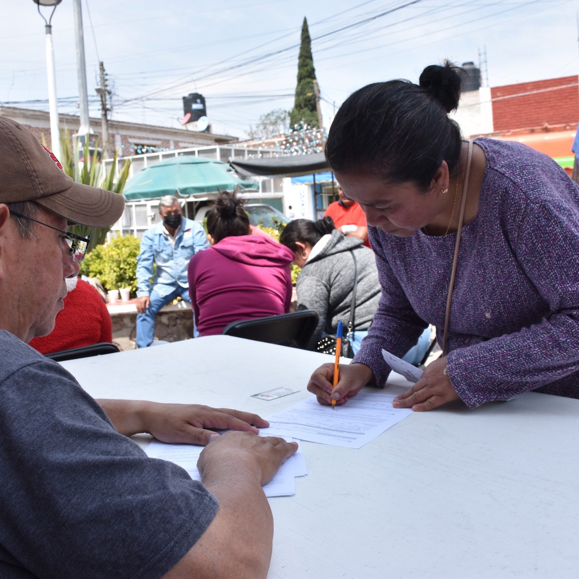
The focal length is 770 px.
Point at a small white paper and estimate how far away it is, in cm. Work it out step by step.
Location: (340, 420)
Edge pixels: (265, 429), (411, 413)
Size in the image = sqrt((411 - 265)^2 + (429 - 413)^2) = 147 px
Physical size: about 22.2 cm
Distance from the camera = focal length * physical size / size in the image = 770 * 22.2 / 147 = 116.3 cm
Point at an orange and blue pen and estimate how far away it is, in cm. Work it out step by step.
Location: (337, 359)
Edge pixels: (332, 409), (339, 322)
Size in the image = sqrt((339 - 332)^2 + (409 - 322)^2) = 87 px
Physical size: about 14.2 cm
Distance from the camera = focal length * physical size / size in the image = 770 * 14.2 / 87 = 125.7 cm
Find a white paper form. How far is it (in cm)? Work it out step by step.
Location: (192, 456)
Edge pixels: (145, 449), (295, 482)
Size in the image = sqrt((295 - 145)^2 + (482 - 449)^2) = 154 px
Physical size: about 20.3 cm
Distance from the camera = focal length * physical size / size in the image = 770 * 20.3 / 154 = 101.5 cm
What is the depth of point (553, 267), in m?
1.090
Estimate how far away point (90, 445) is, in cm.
70.3
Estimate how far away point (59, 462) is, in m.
0.678
